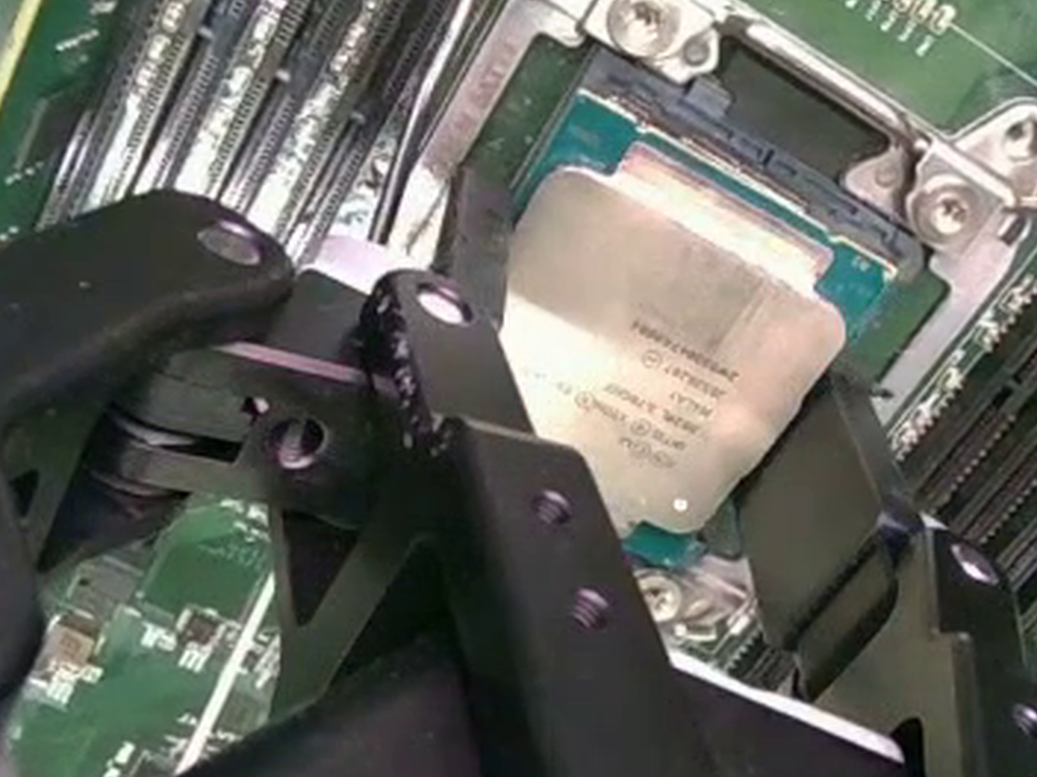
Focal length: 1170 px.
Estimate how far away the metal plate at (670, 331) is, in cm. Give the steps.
Actual size ≈ 4.1 cm
Edge pixels: (516, 239), (782, 429)
Size in the image = sqrt((782 - 516)^2 + (429 - 239)^2) = 327 px
Depth = focal length * actual size / size in the image = 1170 * 4.1 / 327 = 14.7 cm
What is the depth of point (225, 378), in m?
0.100
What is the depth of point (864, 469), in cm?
13.2
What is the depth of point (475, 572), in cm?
7.9
